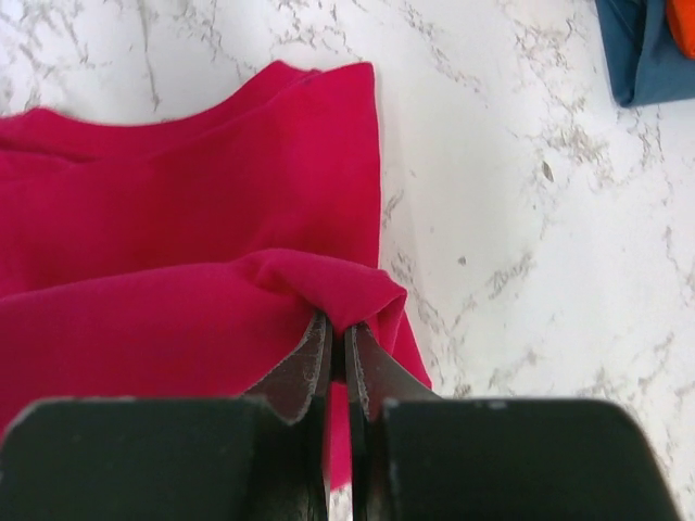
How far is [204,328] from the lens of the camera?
141mm

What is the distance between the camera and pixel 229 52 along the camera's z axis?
258 mm

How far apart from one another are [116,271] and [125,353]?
0.399 ft

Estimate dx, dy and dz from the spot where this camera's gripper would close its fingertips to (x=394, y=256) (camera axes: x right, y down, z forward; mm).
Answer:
(33, -24, 115)

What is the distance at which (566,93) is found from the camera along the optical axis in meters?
0.273

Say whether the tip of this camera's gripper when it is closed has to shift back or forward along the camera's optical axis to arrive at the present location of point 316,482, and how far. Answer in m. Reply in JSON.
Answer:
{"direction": "back", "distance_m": 0.090}

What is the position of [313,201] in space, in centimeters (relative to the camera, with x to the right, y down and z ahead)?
(-1.8, -3.4, 24.2)

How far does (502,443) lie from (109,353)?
0.452ft

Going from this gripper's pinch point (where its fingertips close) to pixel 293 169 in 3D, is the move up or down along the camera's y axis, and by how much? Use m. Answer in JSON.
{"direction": "up", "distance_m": 0.073}

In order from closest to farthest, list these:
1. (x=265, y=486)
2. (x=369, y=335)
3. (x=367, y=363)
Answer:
(x=265, y=486) → (x=367, y=363) → (x=369, y=335)

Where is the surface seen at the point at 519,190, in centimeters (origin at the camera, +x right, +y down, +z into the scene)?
(11.1, -4.5, 27.0)

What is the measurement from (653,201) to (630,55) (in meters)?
0.094

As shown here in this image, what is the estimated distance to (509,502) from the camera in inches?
1.15

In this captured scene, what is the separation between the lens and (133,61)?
0.833 ft

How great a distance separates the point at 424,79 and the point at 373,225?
0.329ft

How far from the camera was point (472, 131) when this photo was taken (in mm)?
269

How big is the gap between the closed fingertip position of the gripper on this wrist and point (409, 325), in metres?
0.123

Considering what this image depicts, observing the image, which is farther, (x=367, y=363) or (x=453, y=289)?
(x=453, y=289)

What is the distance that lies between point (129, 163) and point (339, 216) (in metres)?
0.125

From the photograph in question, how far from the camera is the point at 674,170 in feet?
0.911

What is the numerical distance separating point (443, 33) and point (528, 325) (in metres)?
0.194

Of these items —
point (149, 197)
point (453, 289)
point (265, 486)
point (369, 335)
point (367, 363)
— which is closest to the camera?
point (265, 486)

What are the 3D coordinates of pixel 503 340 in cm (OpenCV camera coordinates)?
(10.0, 5.0, 26.8)

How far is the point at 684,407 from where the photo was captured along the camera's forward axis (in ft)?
0.907

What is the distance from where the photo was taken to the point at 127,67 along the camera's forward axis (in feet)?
0.832

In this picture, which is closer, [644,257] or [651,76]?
[651,76]

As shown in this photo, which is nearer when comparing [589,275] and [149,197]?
[149,197]
